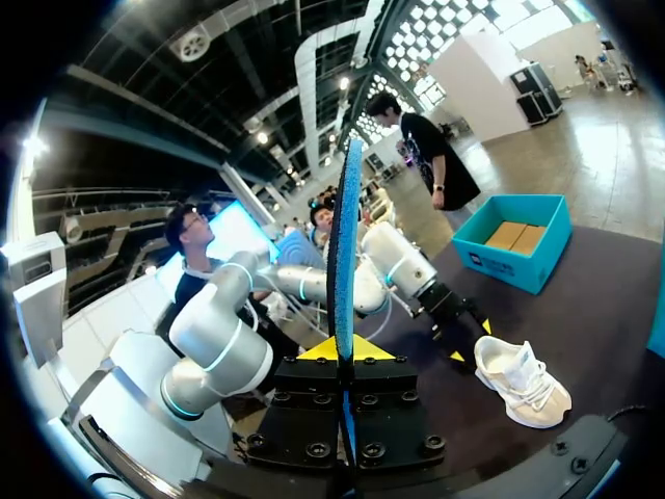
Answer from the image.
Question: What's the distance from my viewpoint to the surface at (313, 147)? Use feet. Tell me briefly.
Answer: Roughly 22.0ft.

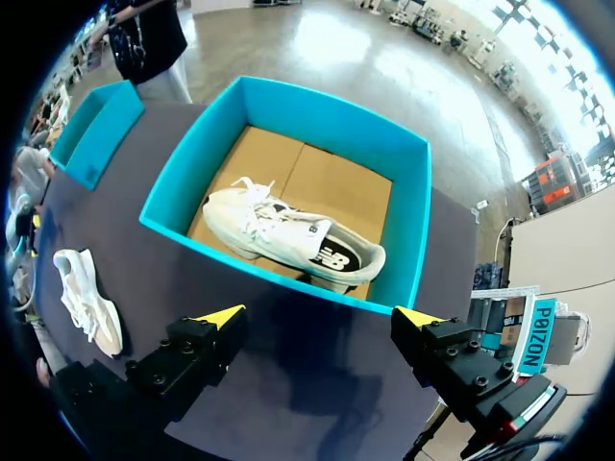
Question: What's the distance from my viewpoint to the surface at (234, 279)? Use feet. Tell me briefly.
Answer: Roughly 1.1ft.

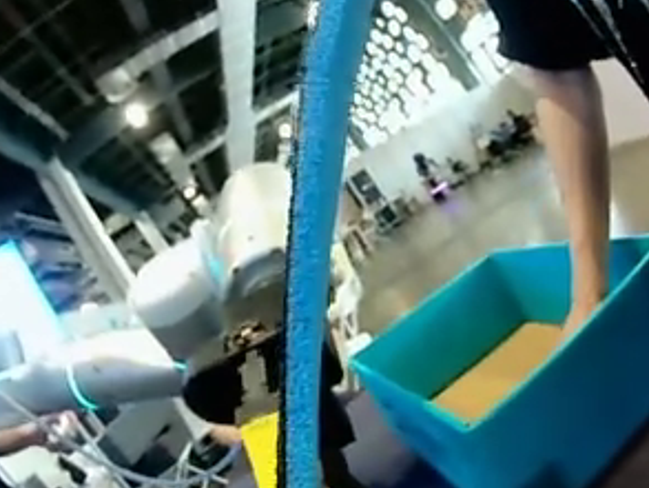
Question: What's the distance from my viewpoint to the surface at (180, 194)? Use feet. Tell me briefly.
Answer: Roughly 24.4ft.

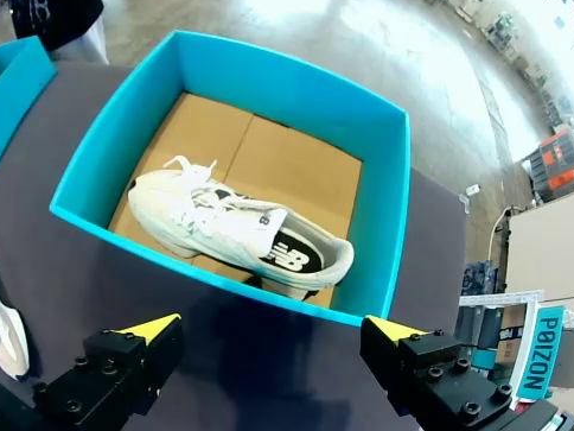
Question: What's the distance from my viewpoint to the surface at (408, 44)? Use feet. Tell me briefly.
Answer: Roughly 7.2ft.

